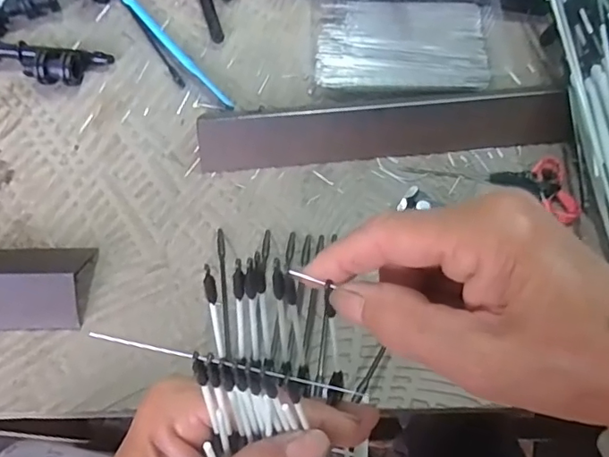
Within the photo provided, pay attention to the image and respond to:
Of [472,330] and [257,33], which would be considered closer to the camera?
[472,330]

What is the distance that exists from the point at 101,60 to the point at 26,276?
181mm

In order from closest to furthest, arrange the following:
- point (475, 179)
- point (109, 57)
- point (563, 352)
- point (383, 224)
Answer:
point (563, 352)
point (383, 224)
point (475, 179)
point (109, 57)

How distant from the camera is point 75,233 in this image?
35.5cm

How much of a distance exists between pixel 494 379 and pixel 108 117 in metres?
0.326

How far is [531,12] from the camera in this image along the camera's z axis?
42.3 cm

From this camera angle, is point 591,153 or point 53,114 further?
point 53,114

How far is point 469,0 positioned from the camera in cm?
41.4

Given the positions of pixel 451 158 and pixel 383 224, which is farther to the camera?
pixel 451 158

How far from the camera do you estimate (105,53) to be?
41.5 centimetres

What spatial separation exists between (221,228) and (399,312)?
19.2cm

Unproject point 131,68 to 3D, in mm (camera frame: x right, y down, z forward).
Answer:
(-129, -121, 411)

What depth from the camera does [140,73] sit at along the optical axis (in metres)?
0.410

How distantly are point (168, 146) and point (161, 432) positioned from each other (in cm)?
21.5

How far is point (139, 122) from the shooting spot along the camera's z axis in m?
0.392

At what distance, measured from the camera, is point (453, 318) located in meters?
0.172

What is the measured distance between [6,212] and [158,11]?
0.642 feet

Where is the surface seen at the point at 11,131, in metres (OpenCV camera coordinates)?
(-0.204, -0.068, 0.389)

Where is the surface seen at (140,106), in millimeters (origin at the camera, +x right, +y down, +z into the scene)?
(-118, -88, 397)

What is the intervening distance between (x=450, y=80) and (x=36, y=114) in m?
0.298

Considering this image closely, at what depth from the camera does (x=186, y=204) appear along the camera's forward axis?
1.185 feet

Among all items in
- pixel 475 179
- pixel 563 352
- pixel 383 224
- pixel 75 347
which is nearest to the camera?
pixel 563 352

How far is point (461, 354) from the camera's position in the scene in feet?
0.550
